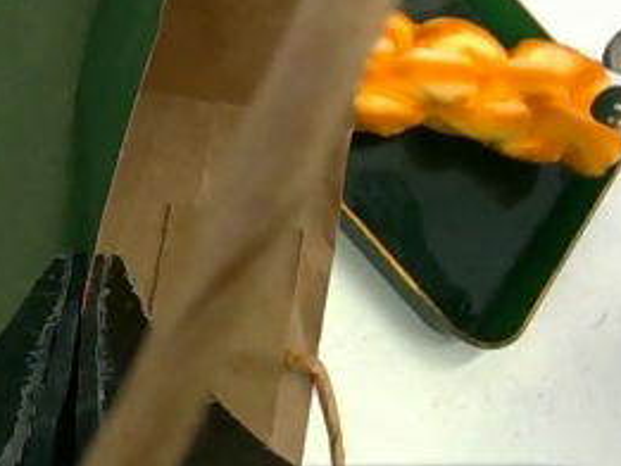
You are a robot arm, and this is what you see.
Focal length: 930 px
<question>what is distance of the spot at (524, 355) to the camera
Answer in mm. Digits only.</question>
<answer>471</answer>
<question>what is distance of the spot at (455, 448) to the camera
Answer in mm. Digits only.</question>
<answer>434</answer>
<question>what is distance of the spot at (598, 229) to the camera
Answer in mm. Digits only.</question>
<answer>523</answer>
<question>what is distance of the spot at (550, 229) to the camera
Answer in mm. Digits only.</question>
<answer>488</answer>
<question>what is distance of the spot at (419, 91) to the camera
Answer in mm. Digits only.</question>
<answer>441</answer>
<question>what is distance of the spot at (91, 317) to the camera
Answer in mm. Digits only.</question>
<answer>112</answer>
